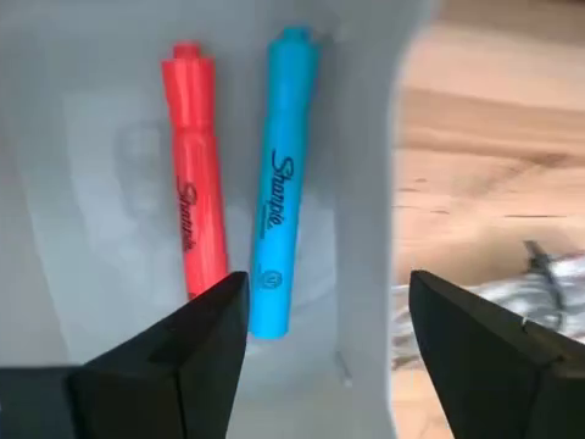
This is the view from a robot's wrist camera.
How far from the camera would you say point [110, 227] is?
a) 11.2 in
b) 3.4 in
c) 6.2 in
c)
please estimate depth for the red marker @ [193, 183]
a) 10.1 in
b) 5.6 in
b)
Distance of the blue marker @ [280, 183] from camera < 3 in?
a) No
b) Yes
a)
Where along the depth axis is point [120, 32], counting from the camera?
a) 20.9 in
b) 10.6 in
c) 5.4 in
c)
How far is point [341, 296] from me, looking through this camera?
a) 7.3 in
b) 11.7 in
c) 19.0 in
a)
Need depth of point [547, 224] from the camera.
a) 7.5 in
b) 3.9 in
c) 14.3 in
a)
